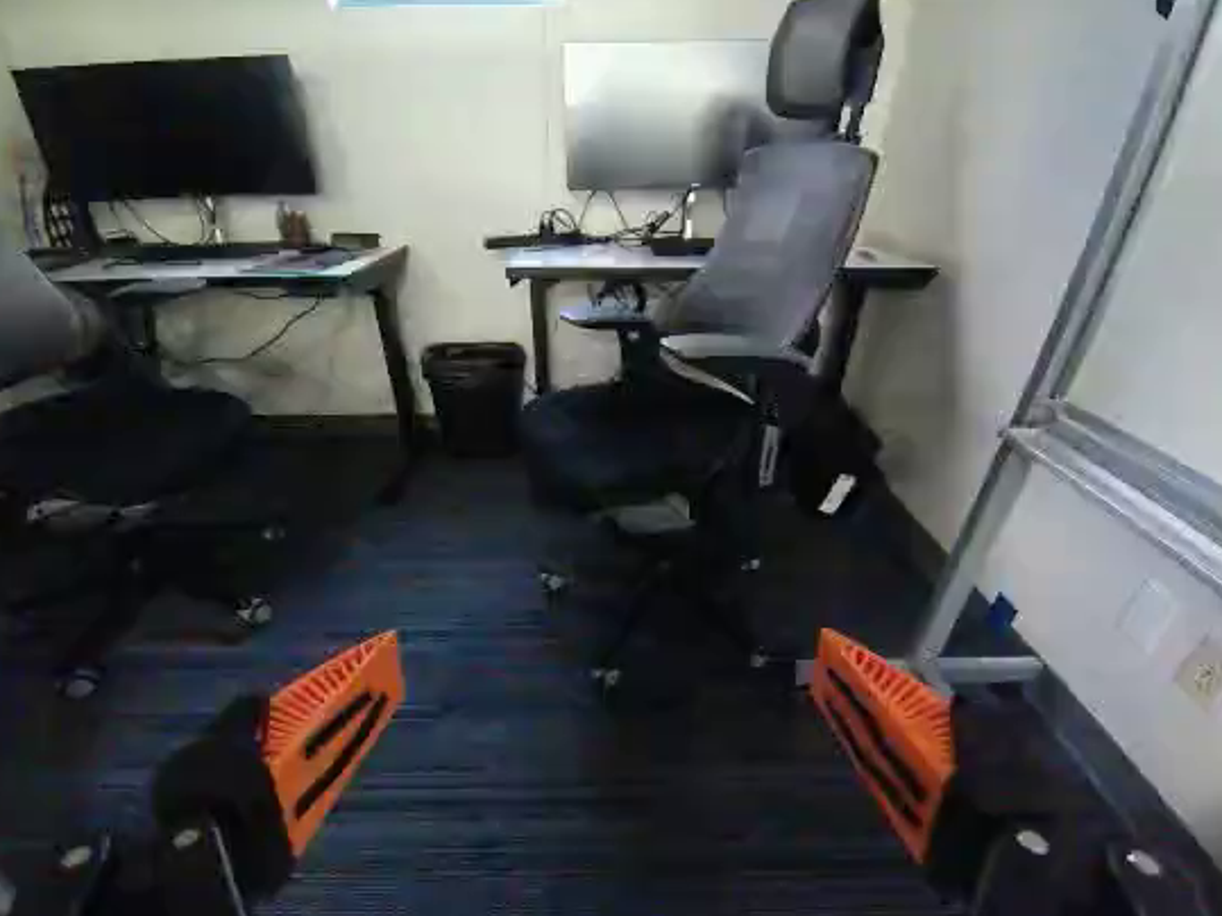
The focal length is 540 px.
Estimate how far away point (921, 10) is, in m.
1.582
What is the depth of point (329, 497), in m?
1.914
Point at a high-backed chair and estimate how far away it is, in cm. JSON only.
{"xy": [765, 252], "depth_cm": 99.9}
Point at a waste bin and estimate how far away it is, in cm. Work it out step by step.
Location: (472, 400)
Edges: (473, 343), (473, 456)
Size in the image = 456 - 343 = 113 px
Real size ~ 44.1 cm
Distance from the camera = focal length * real size / size in the image = 540 * 44.1 / 113 = 210.7 cm
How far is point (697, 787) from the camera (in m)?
1.034
